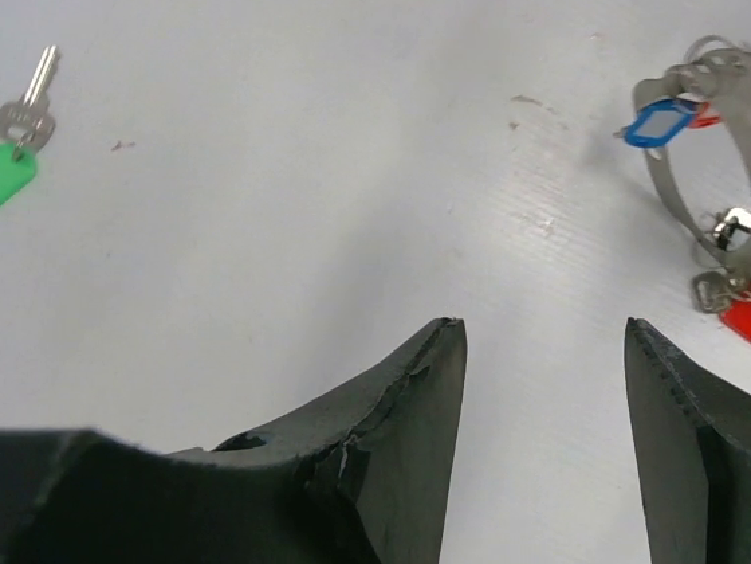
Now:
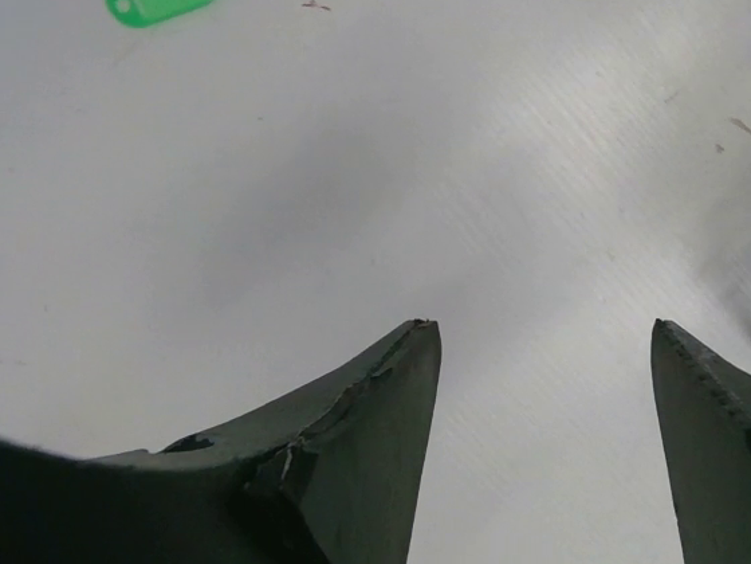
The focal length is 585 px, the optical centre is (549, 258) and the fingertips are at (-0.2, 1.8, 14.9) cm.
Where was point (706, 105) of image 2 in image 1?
[485, 94]
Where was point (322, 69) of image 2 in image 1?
[147, 194]
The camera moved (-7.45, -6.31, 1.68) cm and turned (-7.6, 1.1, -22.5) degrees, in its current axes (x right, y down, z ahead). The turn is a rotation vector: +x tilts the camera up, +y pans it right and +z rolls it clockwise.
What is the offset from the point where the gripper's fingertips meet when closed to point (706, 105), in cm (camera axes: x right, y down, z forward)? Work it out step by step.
In image 1: (485, 94)
Lens distortion: small
Without the rotation = (485, 94) rotated by (7.6, -1.1, 22.5) degrees = (557, -7)
Shift in x = 557 - 706 = -149 px
Pixels from centre = 557 - 549 = 8 px
Depth = (focal length · move right - pixels from centre · move ahead) / shift = (585 · (-7.45) - 8 · 1.68) / (-149) = (-4358.25 - 13.44) / (-149) = -4371.69 / (-149) = 29.3 cm
Right of the camera = (x - centre x) · depth / focal length = (706 - 549) · 29.3 / 585 = 7.9 cm
Down from the camera = (y - centre y) · depth / focal length = (105 - 258) · 29.3 / 585 = -7.7 cm
Offset = (right, down, depth) - fingertips = (7.9, -7.7, 29.3) - (-0.2, 1.8, 14.9) = (8.1, -9.5, 14.4) cm
Would the fingertips close on that exact spot? no
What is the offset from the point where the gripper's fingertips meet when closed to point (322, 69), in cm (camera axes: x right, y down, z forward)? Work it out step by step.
In image 1: (147, 194)
Lens distortion: small
Without the rotation = (147, 194) rotated by (7.6, -1.1, 22.5) degrees = (187, -47)
Shift in x = 187 - 322 = -135 px
Pixels from centre = 187 - 549 = -362 px
Depth = (focal length · move right - pixels from centre · move ahead) / shift = (585 · (-7.45) - (-362) · 1.68) / (-135) = (-4358.25 - (-608.16)) / (-135) = -3750.09 / (-135) = 27.8 cm
Right of the camera ≈ -10.9 cm
Down from the camera ≈ -9.1 cm
Offset = (right, down, depth) - fingertips = (-10.9, -9.1, 27.8) - (-0.2, 1.8, 14.9) = (-10.7, -10.9, 12.9) cm
Would the fingertips close on that exact spot? no
